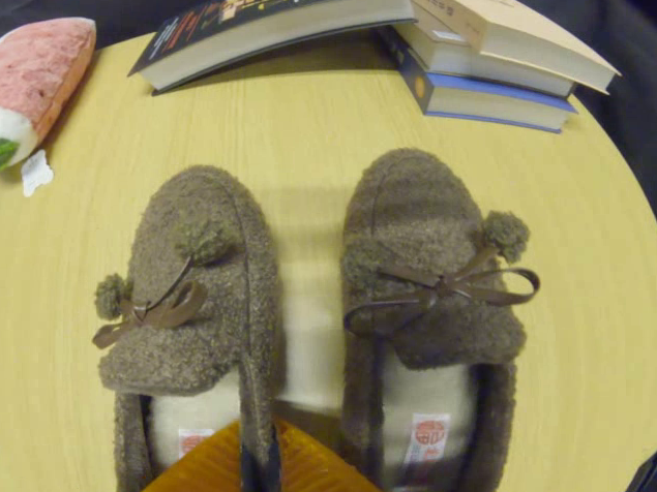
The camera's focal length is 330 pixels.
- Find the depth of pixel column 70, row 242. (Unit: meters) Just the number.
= 0.199
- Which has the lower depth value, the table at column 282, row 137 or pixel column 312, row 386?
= pixel column 312, row 386
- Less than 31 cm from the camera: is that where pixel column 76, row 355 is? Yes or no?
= Yes
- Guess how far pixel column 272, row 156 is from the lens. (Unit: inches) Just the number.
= 9.2
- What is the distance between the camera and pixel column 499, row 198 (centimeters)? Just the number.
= 22.0
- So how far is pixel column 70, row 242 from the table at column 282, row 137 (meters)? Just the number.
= 0.189
